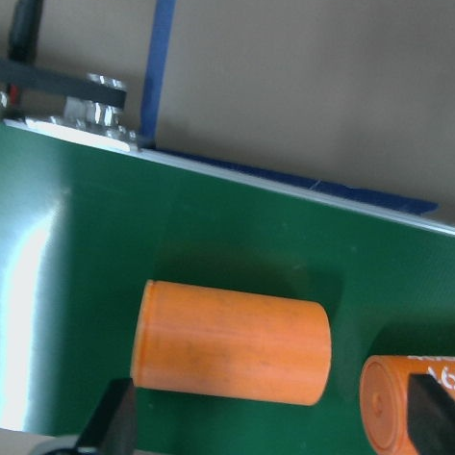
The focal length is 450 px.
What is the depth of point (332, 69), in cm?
28.7
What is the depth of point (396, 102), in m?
0.295
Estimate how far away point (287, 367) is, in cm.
20.6
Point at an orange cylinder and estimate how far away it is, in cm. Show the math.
Pixel: (212, 341)
Opposite edges: (135, 332), (331, 358)
Size in the image = sqrt((331 - 135)^2 + (358 - 332)^2) = 198 px
Physical size ≈ 9.1 cm
Depth = focal length * physical size / size in the image = 450 * 9.1 / 198 = 20.7 cm
